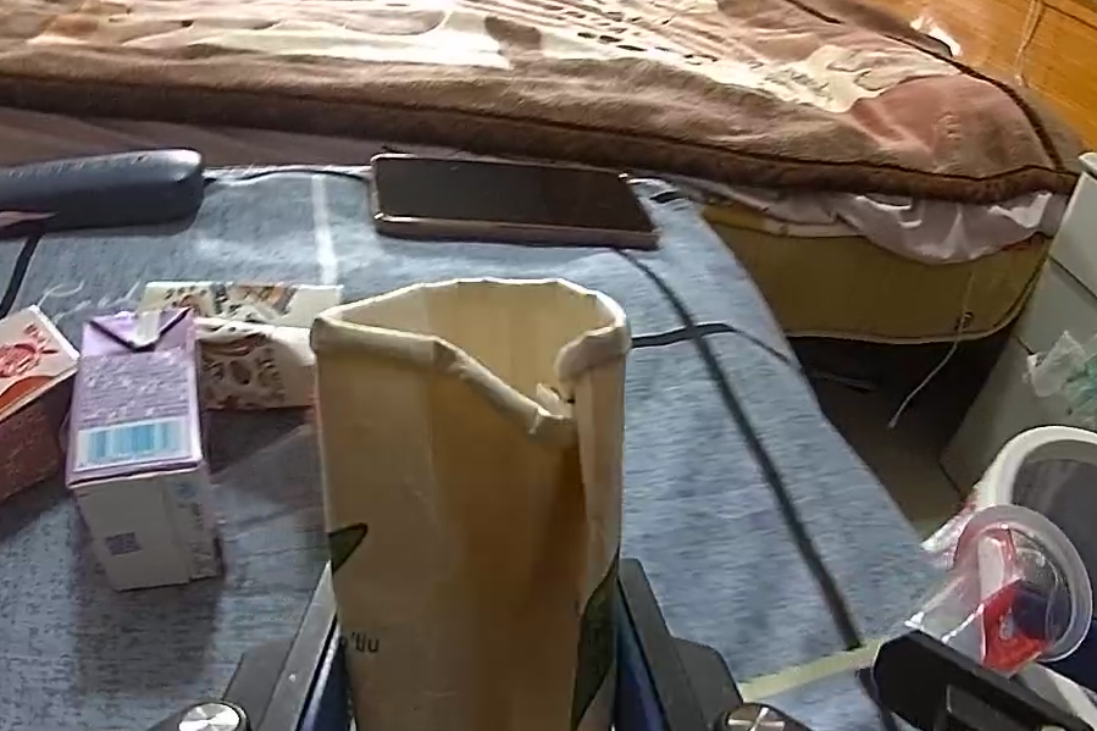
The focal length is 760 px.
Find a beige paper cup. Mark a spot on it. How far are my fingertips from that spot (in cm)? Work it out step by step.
Where the fingertips would meet: at (477, 585), depth: about 13.1 cm
Beige paper cup: at (472, 560), depth: about 9.4 cm
Ahead = object depth - fingertip depth = 9.4 - 13.1 = -3.7 cm
Right of the fingertips: about -0.1 cm
Down from the fingertips: about -1.3 cm
Distance = sqrt(ahead^2 + right^2 + down^2) = sqrt((-3.7)^2 + (-0.1)^2 + (-1.3)^2) = 3.9 cm
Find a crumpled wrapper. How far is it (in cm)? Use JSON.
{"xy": [247, 328], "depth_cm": 23.9}
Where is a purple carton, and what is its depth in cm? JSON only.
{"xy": [143, 450], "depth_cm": 17.9}
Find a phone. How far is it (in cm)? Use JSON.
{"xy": [515, 200], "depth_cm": 40.6}
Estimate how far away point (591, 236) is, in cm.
39.6
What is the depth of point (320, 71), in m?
0.75
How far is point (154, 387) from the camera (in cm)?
19.7
